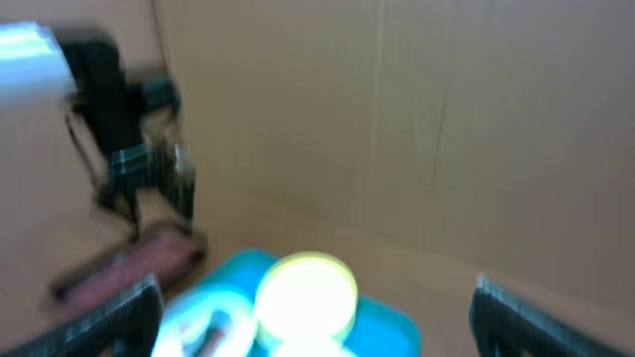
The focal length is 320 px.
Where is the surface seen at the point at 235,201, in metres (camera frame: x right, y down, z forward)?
(-0.236, 0.073, 0.963)

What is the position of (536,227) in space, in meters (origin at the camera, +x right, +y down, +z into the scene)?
(0.406, 0.092, 0.584)

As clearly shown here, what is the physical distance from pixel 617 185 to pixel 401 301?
1.291 ft

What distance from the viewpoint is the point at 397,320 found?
547 millimetres

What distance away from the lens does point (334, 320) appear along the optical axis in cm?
55.3

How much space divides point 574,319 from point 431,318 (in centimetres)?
24.0

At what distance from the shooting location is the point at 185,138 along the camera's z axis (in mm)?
1080

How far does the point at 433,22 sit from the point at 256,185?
636 millimetres

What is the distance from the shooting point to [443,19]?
21.23 inches

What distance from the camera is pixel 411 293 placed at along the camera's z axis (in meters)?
0.618

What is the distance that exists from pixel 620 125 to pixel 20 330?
3.456ft

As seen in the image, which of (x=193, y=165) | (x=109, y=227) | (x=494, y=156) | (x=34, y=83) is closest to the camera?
(x=34, y=83)

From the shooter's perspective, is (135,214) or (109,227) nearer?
(135,214)

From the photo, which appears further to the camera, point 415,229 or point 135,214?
point 415,229

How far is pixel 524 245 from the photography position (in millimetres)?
607

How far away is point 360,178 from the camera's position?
29.70 inches

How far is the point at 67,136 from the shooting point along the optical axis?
35.10 inches

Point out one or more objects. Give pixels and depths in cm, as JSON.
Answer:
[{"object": "yellow-green plate", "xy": [309, 292], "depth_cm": 62.1}]
